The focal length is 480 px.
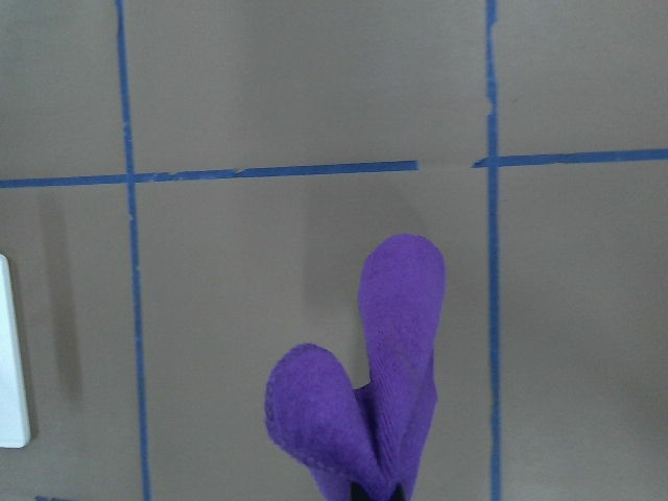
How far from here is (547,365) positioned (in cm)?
46.9

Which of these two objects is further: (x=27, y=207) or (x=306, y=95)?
(x=27, y=207)

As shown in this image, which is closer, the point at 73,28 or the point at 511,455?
the point at 511,455

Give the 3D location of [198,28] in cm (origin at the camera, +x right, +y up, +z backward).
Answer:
(-14.8, 23.9, -52.3)

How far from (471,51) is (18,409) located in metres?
0.67

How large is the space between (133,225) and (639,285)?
0.53 metres

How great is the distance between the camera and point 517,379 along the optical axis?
0.48 meters

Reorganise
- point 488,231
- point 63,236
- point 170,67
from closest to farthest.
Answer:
point 488,231, point 170,67, point 63,236

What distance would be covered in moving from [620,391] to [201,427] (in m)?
0.44

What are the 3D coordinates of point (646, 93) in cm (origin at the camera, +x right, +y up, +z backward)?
(28.3, 14.2, -43.7)

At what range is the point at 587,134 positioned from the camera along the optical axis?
1.475 ft

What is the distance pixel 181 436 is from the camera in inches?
21.94

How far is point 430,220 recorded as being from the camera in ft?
1.59

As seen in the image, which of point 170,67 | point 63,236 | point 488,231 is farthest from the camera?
point 63,236

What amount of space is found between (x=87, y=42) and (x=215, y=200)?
0.791 feet

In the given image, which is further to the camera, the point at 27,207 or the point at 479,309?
the point at 27,207

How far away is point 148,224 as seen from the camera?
21.64 inches

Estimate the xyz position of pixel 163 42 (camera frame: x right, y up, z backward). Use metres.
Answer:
(-0.190, 0.229, -0.533)

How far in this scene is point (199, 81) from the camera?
526mm

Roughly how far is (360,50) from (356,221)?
0.17 m

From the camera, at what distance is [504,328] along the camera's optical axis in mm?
475

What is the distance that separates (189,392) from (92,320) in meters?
0.15

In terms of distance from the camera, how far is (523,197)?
0.46 meters
